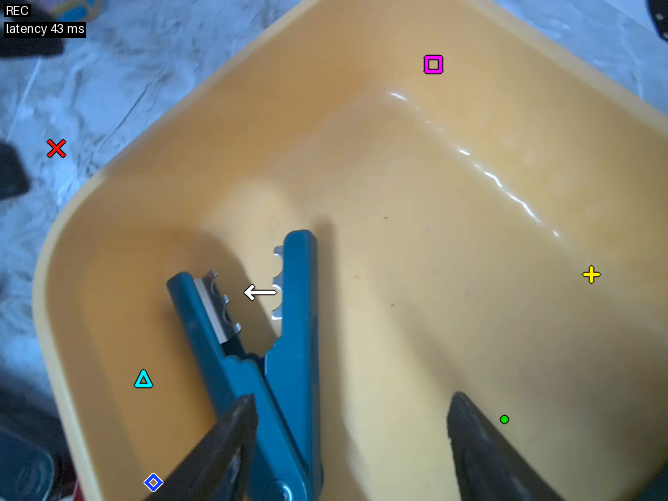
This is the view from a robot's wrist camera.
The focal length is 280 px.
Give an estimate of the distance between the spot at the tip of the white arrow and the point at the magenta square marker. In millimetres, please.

176

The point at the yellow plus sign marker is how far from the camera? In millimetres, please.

147

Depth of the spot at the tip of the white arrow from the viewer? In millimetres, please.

192

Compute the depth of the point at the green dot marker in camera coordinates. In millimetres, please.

142

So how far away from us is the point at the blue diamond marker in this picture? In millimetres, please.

126

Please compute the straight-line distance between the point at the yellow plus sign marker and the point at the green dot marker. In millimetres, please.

89

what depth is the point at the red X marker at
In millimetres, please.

282

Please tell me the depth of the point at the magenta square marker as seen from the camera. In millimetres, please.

159

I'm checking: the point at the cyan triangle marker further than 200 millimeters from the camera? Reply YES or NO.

NO

